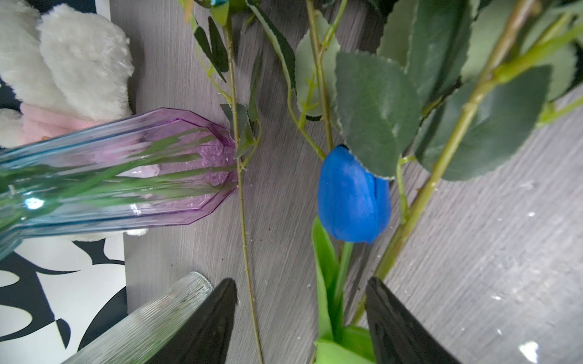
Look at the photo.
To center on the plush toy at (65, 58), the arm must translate left.
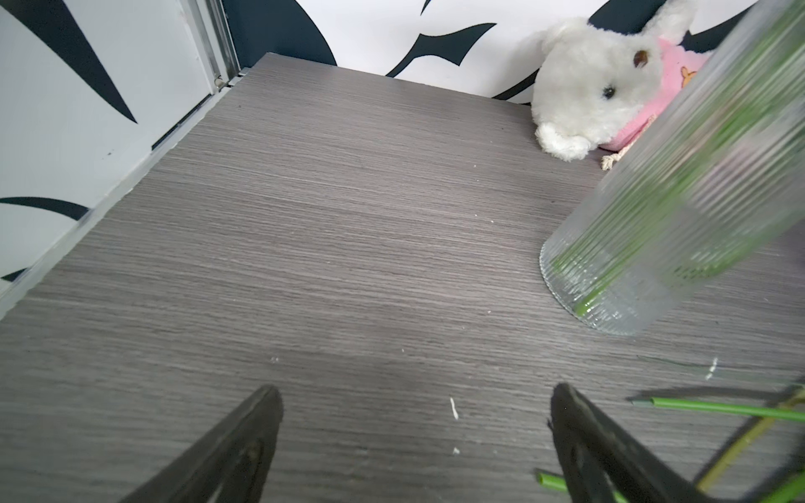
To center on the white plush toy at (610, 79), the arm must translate right.
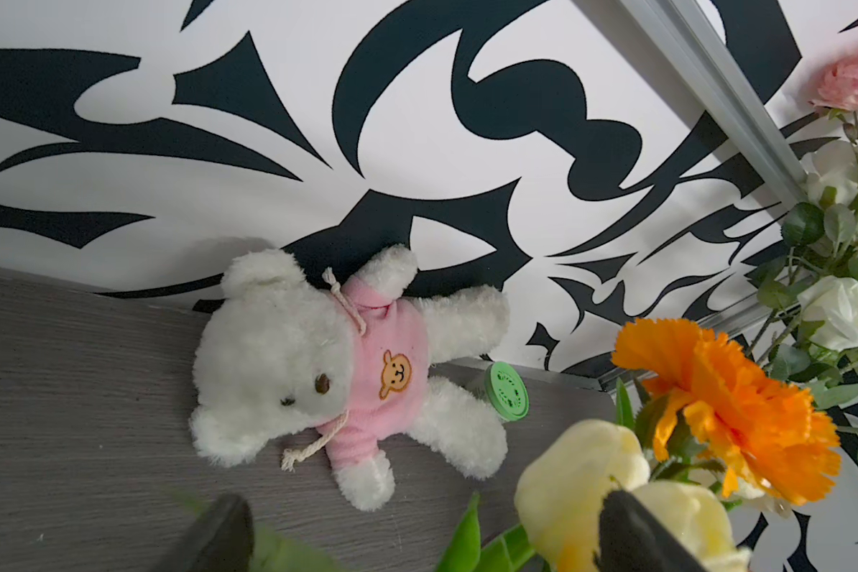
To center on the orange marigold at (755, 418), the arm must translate right.
